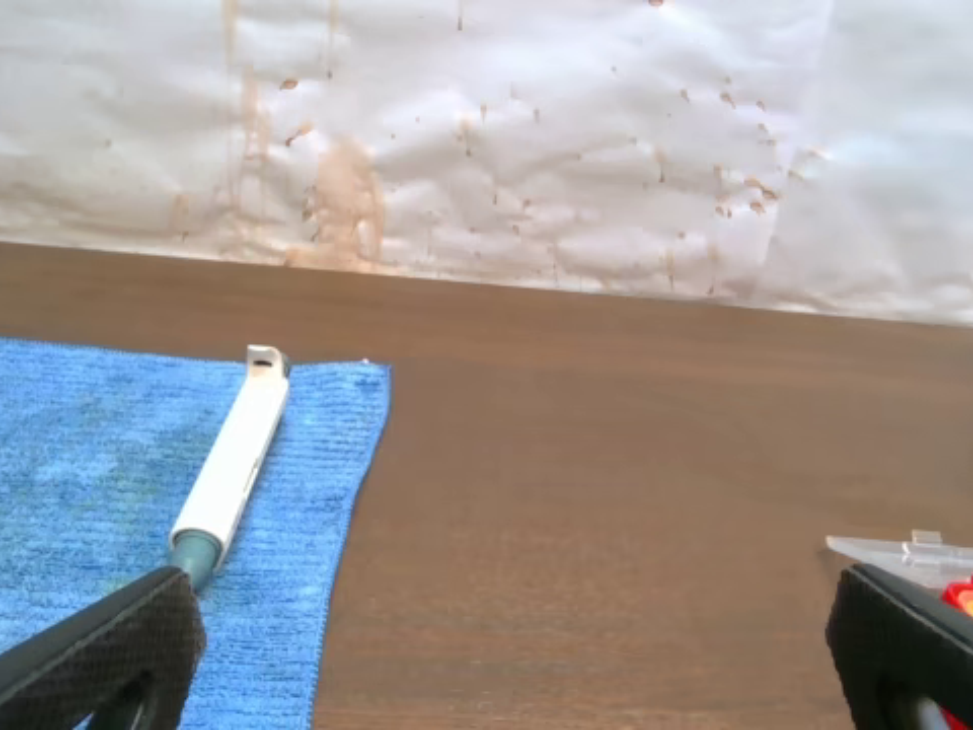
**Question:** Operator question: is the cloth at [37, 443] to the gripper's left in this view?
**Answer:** yes

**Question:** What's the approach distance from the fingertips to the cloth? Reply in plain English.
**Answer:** About 0.217 m along the axis.

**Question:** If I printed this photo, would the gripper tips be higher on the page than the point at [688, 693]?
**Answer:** Yes.

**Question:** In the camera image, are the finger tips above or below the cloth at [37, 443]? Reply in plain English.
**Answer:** In the camera image, the finger tips are below the cloth at [37, 443].

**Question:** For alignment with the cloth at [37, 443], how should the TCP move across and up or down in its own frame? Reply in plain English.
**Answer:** The gripper should go 0.271 m left and 0.124 m down.

